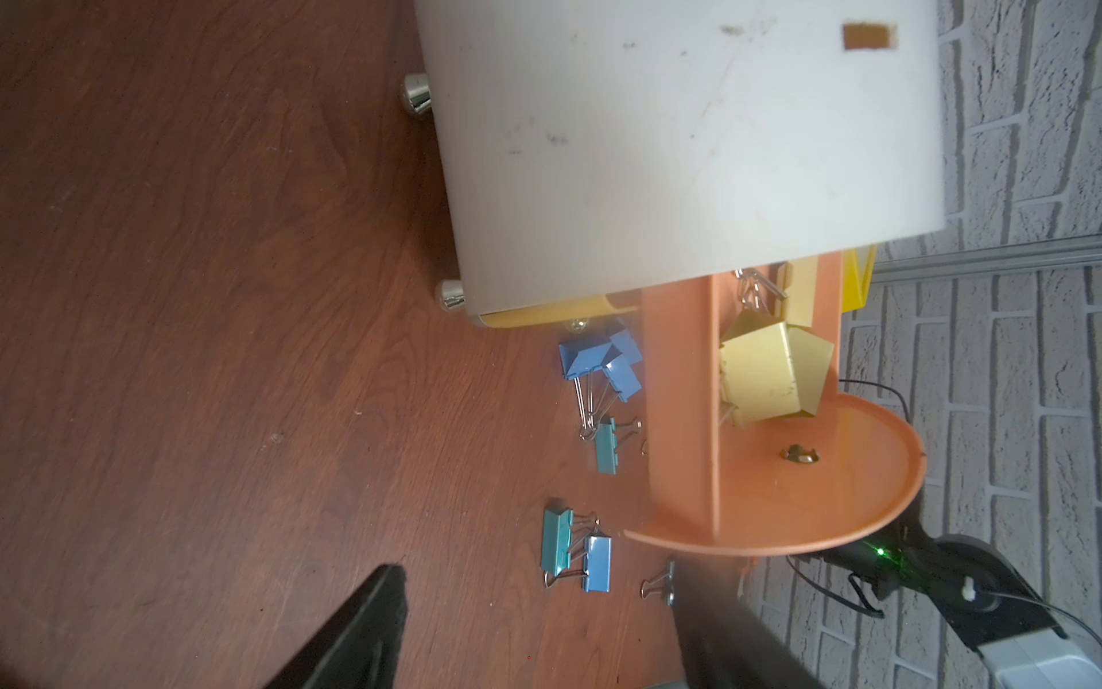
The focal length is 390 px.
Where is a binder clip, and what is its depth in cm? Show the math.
Position in the image: (560, 546)
Edge pixels: (568, 566), (572, 510)
Size in the image = sqrt((572 - 568)**2 + (566 - 510)**2) = 56 px
Real size ~ 5.0 cm
Depth = focal length * real size / size in the image = 390 * 5.0 / 56 = 34.8 cm
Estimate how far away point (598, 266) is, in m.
0.14
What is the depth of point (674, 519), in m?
0.15
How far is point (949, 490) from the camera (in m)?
0.60
